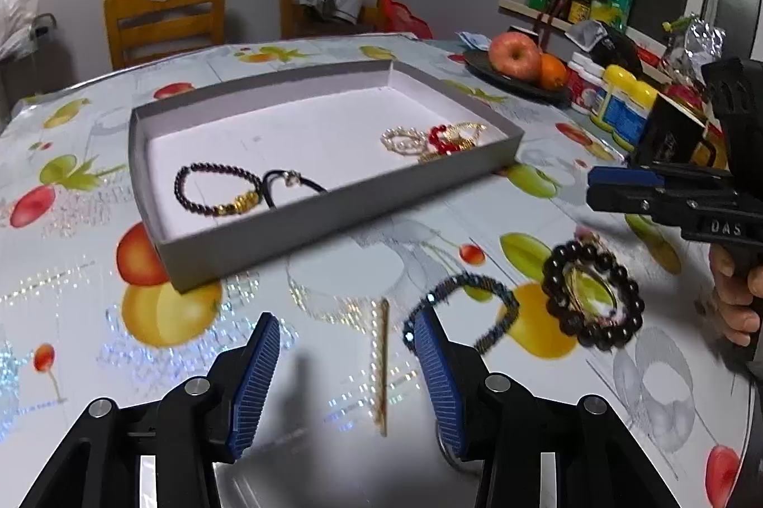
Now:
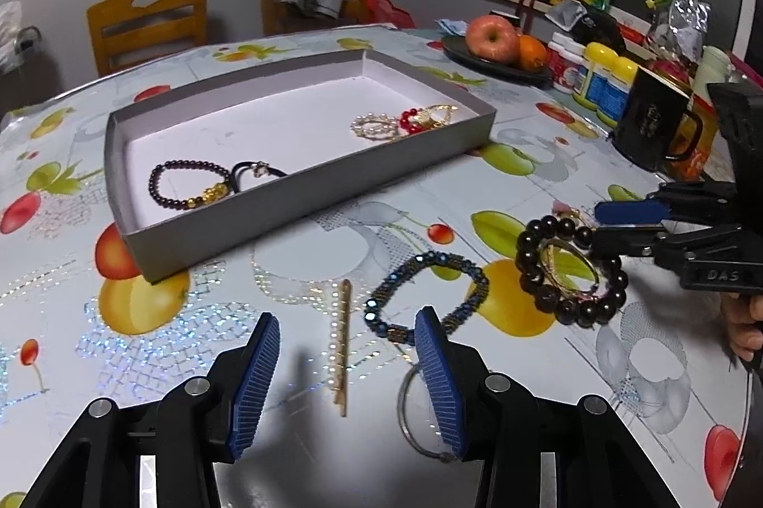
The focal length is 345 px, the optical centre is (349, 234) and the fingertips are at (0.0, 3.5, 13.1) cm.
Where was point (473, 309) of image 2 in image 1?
[504, 331]
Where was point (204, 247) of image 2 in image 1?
[237, 258]
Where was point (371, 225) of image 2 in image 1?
[405, 243]
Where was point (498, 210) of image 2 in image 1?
[525, 232]
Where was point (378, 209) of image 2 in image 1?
[411, 227]
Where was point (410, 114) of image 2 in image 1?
[439, 130]
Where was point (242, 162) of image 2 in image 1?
[273, 170]
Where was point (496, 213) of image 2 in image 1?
[523, 235]
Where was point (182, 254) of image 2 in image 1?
[214, 264]
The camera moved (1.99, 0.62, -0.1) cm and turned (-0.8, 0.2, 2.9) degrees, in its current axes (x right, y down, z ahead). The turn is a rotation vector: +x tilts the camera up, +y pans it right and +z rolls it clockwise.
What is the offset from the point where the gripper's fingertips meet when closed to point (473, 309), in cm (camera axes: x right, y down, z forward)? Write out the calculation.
In image 1: (504, 331)
Lens distortion: too large to triangulate
Depth ~ 16.5 cm
Right of the camera ~ 6.3 cm
Down from the camera ~ 3.8 cm
Offset = (right, down, depth) - fingertips = (6.3, 3.8, 16.5) - (0.0, 3.5, 13.1) = (6.3, 0.3, 3.4) cm
Between the fingers? no
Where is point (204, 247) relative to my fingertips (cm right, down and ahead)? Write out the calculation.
In image 1: (237, 258)
Lens distortion: too large to triangulate
Depth ~ 17.2 cm
Right of the camera ~ -7.7 cm
Down from the camera ~ 0.7 cm
Offset = (right, down, depth) - fingertips = (-7.7, 0.7, 17.2) - (0.0, 3.5, 13.1) = (-7.7, -2.8, 4.1) cm
Between the fingers? no
